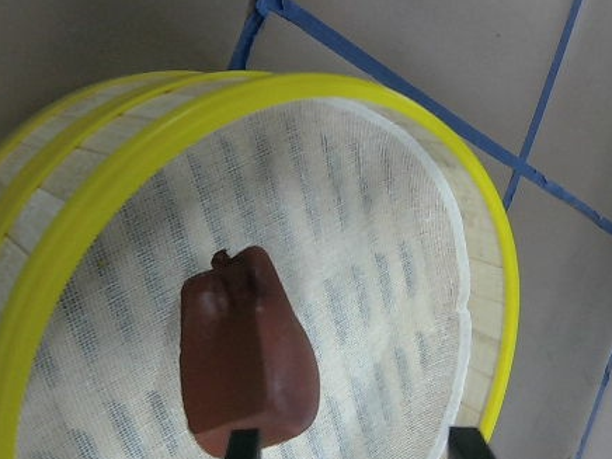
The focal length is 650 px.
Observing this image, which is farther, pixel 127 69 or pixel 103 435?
pixel 127 69

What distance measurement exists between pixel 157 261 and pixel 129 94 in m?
0.062

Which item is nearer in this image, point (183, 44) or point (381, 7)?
point (183, 44)

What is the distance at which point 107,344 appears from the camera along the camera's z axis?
0.703 ft

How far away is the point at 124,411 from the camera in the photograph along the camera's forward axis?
0.730 feet

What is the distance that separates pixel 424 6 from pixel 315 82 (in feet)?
0.691

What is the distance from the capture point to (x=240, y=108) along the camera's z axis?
0.194m

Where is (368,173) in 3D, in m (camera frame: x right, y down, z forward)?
(0.025, -0.023, 0.264)

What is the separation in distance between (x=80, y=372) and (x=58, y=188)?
0.201 feet

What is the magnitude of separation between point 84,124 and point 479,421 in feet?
0.693

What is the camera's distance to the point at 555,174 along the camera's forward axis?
0.500 metres

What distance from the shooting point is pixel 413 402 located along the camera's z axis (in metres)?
0.306

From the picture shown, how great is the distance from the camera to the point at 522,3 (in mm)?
441

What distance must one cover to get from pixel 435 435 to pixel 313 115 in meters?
0.162

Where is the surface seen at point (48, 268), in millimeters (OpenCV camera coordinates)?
(-67, 10, 168)

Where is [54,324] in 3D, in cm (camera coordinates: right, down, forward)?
(-7.8, 3.0, 20.2)

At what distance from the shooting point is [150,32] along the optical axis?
0.293 m

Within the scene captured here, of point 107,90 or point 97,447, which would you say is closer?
point 97,447

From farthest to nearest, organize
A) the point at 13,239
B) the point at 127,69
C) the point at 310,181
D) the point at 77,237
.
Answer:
the point at 127,69, the point at 310,181, the point at 13,239, the point at 77,237

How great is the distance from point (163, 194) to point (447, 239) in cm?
13.3

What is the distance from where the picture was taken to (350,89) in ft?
0.709

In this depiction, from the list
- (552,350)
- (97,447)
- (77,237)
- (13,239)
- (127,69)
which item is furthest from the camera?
(552,350)

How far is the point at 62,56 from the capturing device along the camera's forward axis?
0.895 feet
